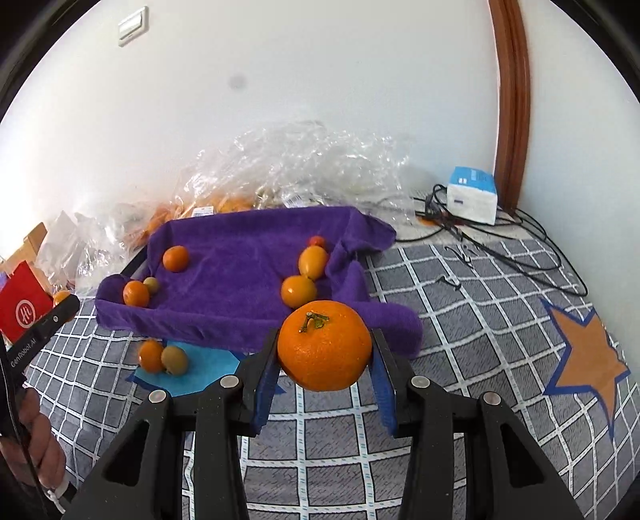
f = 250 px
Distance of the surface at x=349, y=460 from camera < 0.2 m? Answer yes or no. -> Yes.
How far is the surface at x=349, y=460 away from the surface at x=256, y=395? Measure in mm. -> Best guess: 112 mm.
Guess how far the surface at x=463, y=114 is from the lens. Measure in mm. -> Roughly 376 mm from the viewpoint.
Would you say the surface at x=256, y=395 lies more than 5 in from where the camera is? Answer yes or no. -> No.
